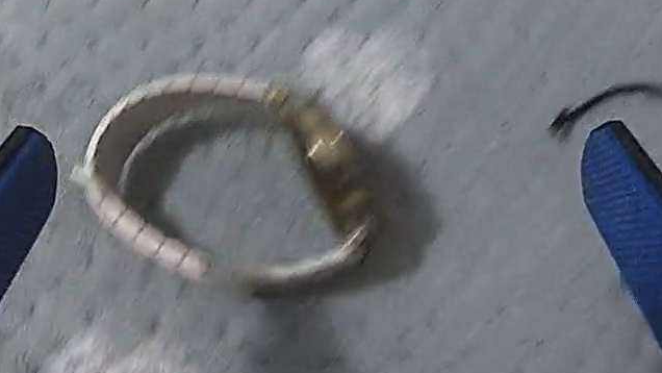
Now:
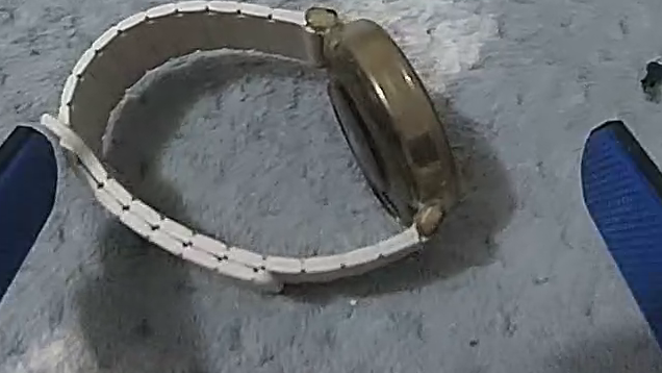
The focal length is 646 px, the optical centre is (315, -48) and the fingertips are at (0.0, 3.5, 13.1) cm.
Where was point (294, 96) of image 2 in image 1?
[266, 144]
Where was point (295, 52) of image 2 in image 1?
[263, 113]
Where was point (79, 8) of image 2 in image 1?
[97, 80]
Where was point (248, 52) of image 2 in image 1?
[229, 112]
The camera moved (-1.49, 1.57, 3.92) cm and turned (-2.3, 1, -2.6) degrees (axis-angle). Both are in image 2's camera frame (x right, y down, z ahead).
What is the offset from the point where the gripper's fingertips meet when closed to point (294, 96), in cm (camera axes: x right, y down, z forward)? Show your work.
Same point in image 1: (266, 144)
Lens distortion: small
With the camera's turn undone = (266, 144) rotated by (2.3, -1, 2.6) degrees = (247, 114)
Shift in x = 247 - 294 = -47 px
Pixels from centre = 247 - 315 = -68 px
Depth = (focal length * move right - pixels from centre * move ahead) / shift = (646 * (-1.49) - (-68) * 3.92) / (-47) = (-962.54 - (-266.56)) / (-47) = -695.98 / (-47) = 14.8 cm
Right of the camera = (x - centre x) * depth / focal length = (294 - 315) * 14.8 / 646 = -0.5 cm
Down from the camera = (y - centre y) * depth / focal length = (96 - (-48)) * 14.8 / 646 = 3.3 cm
Offset = (right, down, depth) - fingertips = (-0.5, 3.3, 14.8) - (0.0, 3.5, 13.1) = (-0.5, -0.2, 1.7) cm
Would closing now pinch that exact spot? no
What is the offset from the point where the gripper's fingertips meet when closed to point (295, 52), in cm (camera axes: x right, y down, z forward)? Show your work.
Same point in image 1: (263, 113)
Lens distortion: small
With the camera's turn undone = (263, 113) rotated by (2.3, -1, 2.6) degrees = (246, 83)
Shift in x = 246 - 295 = -49 px
Pixels from centre = 246 - 315 = -69 px
Depth = (focal length * move right - pixels from centre * move ahead) / shift = (646 * (-1.49) - (-69) * 3.92) / (-49) = (-962.54 - (-270.48)) / (-49) = -692.06 / (-49) = 14.1 cm
Right of the camera = (x - centre x) * depth / focal length = (295 - 315) * 14.1 / 646 = -0.4 cm
Down from the camera = (y - centre y) * depth / focal length = (52 - (-48)) * 14.1 / 646 = 2.2 cm
Offset = (right, down, depth) - fingertips = (-0.4, 2.2, 14.1) - (0.0, 3.5, 13.1) = (-0.4, -1.3, 1.0) cm
Would closing now pinch that exact spot? maybe
